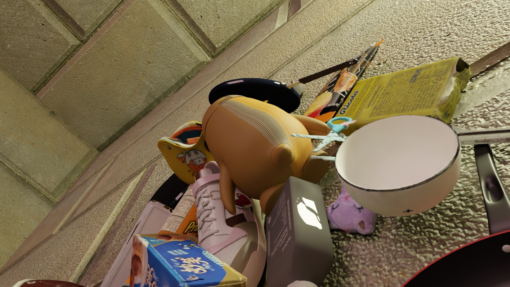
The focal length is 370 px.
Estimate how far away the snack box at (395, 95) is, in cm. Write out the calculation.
Endpoints: (336, 115), (467, 83)
True size ~ 19.6 cm
Size in pixels = sqrt((467 - 336)**2 + (115 - 83)**2) = 135 px
Depth = focal length * true size / size in pixels = 370 * 19.6 / 135 = 53.7 cm
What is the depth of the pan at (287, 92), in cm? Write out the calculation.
Endpoints: (211, 90), (353, 64)
True size ~ 29.3 cm
Size in pixels = sqrt((353 - 211)**2 + (90 - 64)**2) = 144 px
Depth = focal length * true size / size in pixels = 370 * 29.3 / 144 = 75.3 cm
